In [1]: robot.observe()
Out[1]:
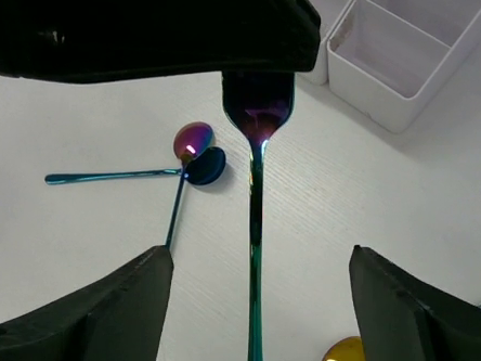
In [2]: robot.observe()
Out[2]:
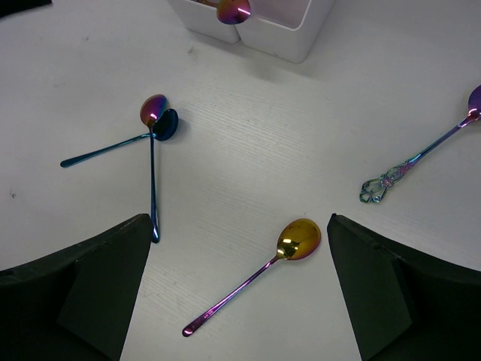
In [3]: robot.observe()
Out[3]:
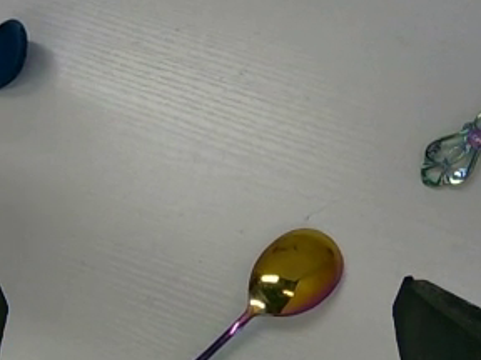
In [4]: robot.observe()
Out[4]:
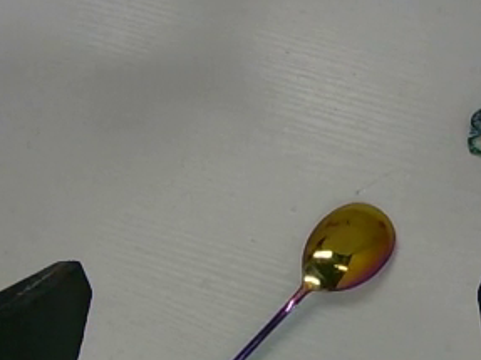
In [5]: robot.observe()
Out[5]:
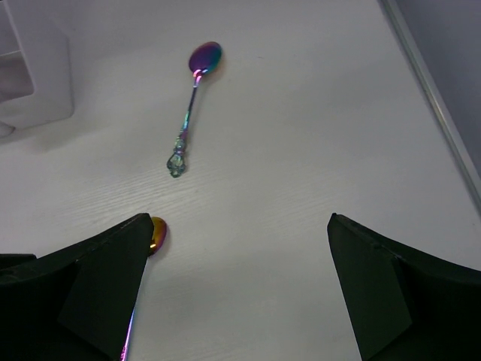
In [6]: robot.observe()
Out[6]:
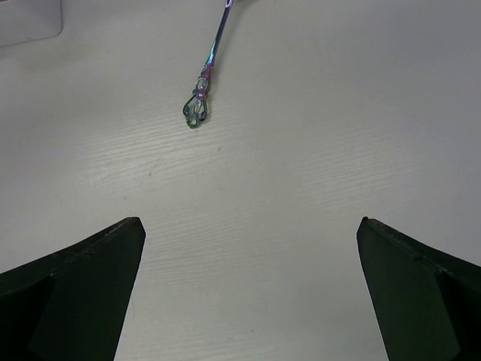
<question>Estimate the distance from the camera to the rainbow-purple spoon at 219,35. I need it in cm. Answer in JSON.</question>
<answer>{"value_cm": 35}</answer>
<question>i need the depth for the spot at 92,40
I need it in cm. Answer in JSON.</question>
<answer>{"value_cm": 38}</answer>
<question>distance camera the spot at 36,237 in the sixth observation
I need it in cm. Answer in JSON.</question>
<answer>{"value_cm": 38}</answer>
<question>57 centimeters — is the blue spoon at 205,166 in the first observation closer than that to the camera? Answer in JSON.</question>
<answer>{"value": true}</answer>
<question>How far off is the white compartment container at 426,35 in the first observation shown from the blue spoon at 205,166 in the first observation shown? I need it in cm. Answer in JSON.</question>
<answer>{"value_cm": 23}</answer>
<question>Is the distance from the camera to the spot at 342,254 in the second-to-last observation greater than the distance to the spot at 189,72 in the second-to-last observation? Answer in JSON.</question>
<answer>{"value": false}</answer>
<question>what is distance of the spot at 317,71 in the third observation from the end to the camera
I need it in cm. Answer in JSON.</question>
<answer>{"value_cm": 37}</answer>
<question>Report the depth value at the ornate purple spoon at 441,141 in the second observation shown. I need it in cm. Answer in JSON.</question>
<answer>{"value_cm": 31}</answer>
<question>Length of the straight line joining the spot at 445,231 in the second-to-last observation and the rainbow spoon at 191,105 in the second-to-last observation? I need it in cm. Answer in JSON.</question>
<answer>{"value_cm": 34}</answer>
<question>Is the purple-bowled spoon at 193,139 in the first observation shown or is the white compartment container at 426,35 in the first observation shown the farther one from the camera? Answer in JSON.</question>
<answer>{"value": "purple-bowled spoon"}</answer>
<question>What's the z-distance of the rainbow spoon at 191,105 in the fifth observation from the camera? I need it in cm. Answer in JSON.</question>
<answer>{"value_cm": 39}</answer>
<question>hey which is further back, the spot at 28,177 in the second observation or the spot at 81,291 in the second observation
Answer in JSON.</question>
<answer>{"value": "spot at 28,177 in the second observation"}</answer>
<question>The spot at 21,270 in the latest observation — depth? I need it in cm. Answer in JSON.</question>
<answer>{"value_cm": 9}</answer>
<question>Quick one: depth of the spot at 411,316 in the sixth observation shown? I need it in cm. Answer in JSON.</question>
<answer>{"value_cm": 10}</answer>
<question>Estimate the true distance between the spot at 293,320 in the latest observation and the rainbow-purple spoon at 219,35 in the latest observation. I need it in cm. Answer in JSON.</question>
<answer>{"value_cm": 28}</answer>
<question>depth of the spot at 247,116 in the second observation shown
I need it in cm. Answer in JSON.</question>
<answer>{"value_cm": 38}</answer>
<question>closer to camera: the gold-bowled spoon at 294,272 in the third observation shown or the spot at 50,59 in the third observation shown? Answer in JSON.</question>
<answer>{"value": "gold-bowled spoon at 294,272 in the third observation shown"}</answer>
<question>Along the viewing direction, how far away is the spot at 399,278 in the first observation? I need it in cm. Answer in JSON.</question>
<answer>{"value_cm": 10}</answer>
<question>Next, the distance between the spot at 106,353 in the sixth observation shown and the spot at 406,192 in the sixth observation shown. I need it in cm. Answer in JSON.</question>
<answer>{"value_cm": 29}</answer>
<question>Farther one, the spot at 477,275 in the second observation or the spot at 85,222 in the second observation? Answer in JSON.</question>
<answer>{"value": "spot at 85,222 in the second observation"}</answer>
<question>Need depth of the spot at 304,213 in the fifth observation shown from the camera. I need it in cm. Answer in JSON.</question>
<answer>{"value_cm": 36}</answer>
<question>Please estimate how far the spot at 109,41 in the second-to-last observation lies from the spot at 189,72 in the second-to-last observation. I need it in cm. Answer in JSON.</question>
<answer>{"value_cm": 14}</answer>
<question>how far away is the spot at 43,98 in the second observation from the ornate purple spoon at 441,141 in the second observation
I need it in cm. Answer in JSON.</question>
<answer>{"value_cm": 56}</answer>
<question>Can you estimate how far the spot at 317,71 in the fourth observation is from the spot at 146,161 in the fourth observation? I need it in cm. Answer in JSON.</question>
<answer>{"value_cm": 11}</answer>
